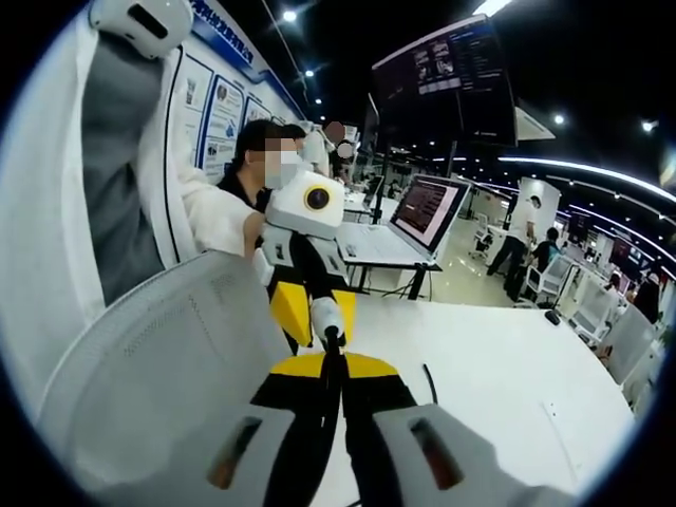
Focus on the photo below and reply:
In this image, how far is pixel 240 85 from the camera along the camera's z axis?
1640 mm

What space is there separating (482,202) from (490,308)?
16.158 ft

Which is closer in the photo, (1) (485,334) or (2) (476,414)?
(2) (476,414)

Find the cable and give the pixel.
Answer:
(335,350)

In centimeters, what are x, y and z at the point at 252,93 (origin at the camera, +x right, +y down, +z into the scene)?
(-98.8, -185.2, 193.2)

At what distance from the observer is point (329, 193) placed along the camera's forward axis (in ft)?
0.725

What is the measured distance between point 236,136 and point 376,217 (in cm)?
172.3

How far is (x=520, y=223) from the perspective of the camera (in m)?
2.462

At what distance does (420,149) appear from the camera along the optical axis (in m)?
4.041

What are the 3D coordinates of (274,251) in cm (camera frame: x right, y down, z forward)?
(-5.5, -0.2, 18.3)

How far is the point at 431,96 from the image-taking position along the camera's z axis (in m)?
0.494

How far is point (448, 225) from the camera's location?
1.798 ft

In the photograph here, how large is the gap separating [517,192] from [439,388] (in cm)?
562.8

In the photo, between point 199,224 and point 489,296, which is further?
point 489,296

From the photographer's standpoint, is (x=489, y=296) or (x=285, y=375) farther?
(x=489, y=296)

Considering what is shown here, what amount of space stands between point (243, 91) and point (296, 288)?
2564 millimetres

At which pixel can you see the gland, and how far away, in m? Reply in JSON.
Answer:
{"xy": [329, 315], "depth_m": 0.140}

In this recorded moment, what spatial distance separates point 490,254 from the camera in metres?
3.317

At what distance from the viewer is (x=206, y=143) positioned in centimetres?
150.5
